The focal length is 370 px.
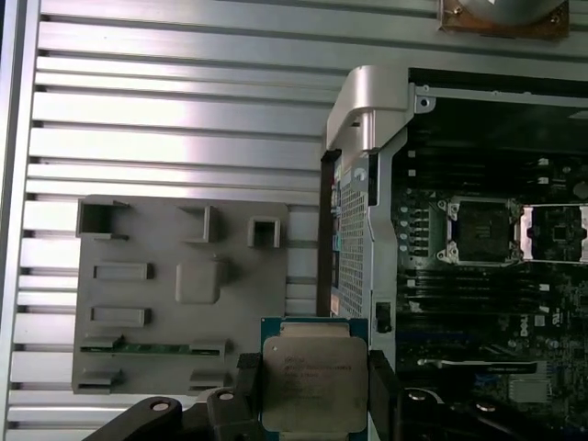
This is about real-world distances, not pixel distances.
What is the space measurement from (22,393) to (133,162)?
0.27m

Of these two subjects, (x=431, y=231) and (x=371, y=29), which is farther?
(x=371, y=29)

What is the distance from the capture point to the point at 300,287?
0.40 m

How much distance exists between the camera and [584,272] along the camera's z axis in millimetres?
404

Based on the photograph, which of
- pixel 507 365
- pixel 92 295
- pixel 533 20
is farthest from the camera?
pixel 533 20

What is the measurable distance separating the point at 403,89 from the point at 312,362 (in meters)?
0.19

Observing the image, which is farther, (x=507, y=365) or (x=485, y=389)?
(x=485, y=389)

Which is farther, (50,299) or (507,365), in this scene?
(50,299)

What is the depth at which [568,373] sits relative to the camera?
1.301 feet

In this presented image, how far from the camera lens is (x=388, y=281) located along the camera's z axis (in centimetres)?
23.7

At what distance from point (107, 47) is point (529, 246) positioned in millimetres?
511

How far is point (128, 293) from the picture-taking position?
382 millimetres

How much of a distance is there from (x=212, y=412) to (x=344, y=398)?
2.58 inches

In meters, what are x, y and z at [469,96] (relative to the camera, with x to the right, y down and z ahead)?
(0.122, -0.088, 0.248)

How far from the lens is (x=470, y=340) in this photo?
38.5cm

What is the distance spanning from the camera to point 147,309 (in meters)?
0.38

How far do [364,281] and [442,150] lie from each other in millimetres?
219

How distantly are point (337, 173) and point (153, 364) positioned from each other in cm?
27.7

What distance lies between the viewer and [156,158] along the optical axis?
1.313 ft

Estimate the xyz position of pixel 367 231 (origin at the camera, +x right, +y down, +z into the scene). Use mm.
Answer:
(52, 5, 253)

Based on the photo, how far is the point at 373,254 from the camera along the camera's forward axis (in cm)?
23.7

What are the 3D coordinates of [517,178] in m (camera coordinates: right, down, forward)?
(0.250, -0.051, 0.400)

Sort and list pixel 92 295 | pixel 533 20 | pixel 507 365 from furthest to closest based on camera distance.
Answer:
pixel 533 20
pixel 92 295
pixel 507 365
